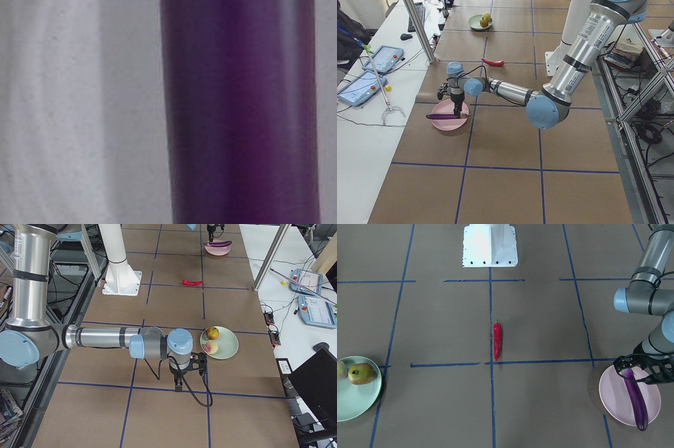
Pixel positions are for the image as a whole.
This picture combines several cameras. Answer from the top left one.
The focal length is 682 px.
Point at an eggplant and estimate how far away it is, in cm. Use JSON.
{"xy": [239, 25], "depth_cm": 17.2}
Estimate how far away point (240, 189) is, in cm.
17.1
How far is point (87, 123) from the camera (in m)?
0.215
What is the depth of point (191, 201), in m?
0.178
